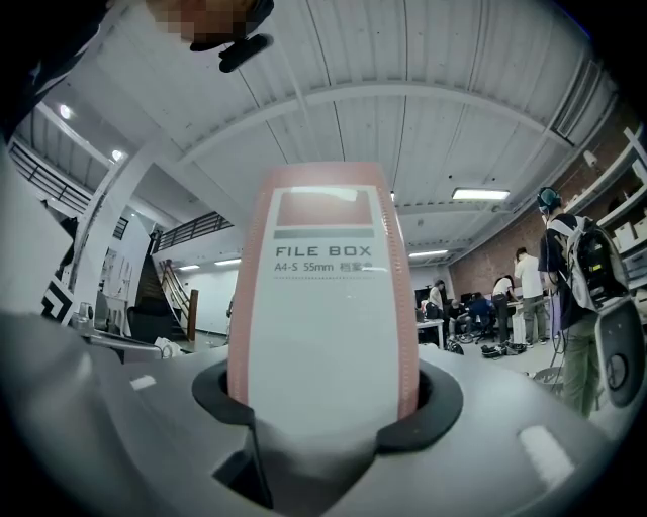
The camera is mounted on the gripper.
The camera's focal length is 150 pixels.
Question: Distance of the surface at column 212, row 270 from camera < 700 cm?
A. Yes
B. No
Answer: A

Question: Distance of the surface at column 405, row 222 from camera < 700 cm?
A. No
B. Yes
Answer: B

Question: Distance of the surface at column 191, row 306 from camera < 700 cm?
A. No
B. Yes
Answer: B

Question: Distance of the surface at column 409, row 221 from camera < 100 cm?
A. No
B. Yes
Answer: A

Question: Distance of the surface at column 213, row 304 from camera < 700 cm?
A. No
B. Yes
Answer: B

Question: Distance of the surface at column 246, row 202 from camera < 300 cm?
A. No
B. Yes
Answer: B

